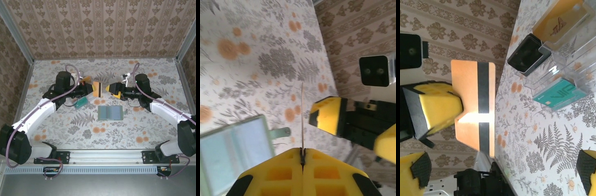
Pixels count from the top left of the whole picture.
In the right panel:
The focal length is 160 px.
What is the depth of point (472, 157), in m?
0.811
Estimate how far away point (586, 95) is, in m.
0.293
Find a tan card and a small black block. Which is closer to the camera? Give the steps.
Tan card: at (562, 18), depth ≈ 24.5 cm
Small black block: at (528, 55), depth ≈ 31.8 cm
Comparison: 24.5 < 31.8
Answer: tan card
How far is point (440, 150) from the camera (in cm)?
74.0
